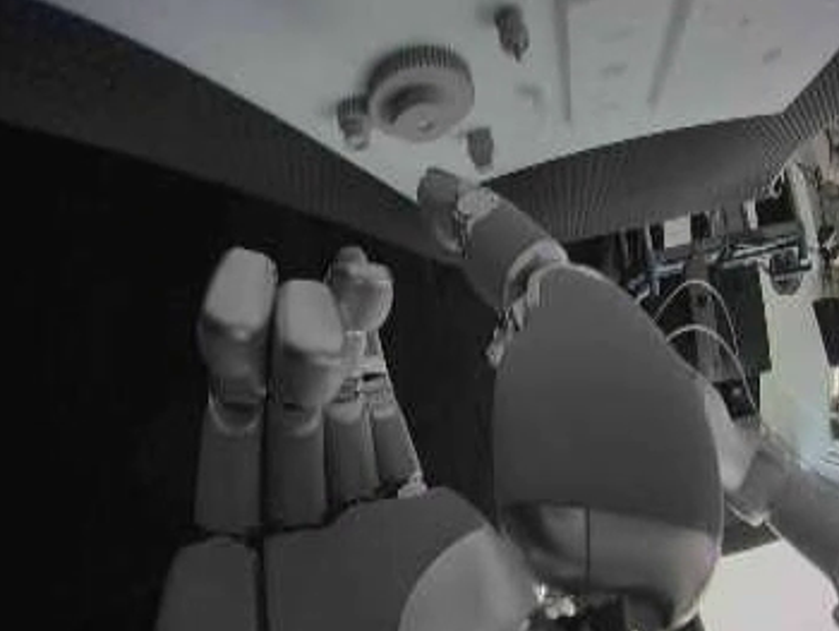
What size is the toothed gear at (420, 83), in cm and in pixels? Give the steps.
True size ≈ 4.5 cm
Endpoints: (420, 46), (420, 140)
Size in pixels = 140 - 46 = 94 px
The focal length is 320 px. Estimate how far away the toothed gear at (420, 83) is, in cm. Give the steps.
Distance from the camera = focal length × true size / size in pixels = 320 × 4.5 / 94 = 15.3 cm
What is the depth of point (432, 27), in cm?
13.0
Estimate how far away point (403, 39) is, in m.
0.135
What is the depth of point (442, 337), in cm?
148.5
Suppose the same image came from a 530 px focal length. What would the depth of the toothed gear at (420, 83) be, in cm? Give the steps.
Distance from the camera = focal length × true size / size in pixels = 530 × 4.5 / 94 = 25.4 cm
